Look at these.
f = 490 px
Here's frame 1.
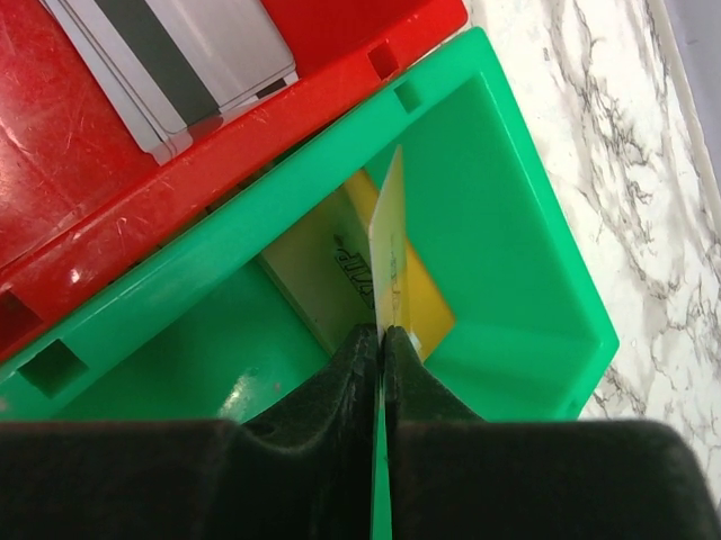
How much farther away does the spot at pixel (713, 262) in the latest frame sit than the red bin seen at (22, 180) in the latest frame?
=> 25.8cm
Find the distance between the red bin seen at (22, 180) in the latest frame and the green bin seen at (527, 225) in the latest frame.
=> 14.5cm
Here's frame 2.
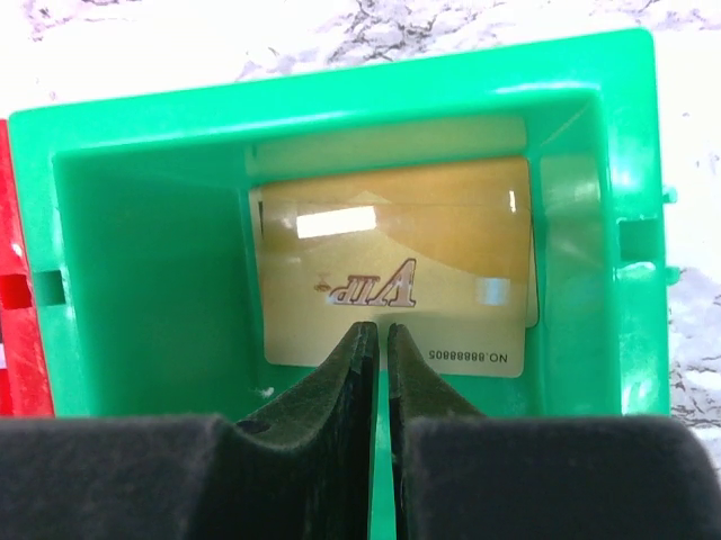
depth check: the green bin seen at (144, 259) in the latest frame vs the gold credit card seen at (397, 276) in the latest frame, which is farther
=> the gold credit card
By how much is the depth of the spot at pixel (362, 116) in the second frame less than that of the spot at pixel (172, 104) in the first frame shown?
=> 6.7cm
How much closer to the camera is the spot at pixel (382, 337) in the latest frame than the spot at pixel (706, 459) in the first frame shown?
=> 23.3cm
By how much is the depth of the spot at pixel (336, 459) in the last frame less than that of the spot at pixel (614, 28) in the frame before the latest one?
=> 23.3cm
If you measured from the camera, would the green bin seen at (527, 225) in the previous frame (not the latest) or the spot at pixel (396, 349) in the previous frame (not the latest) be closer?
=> the spot at pixel (396, 349) in the previous frame (not the latest)
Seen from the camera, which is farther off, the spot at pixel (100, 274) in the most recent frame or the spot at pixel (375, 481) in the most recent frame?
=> the spot at pixel (375, 481) in the most recent frame
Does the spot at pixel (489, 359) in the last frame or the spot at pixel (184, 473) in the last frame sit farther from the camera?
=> the spot at pixel (489, 359) in the last frame
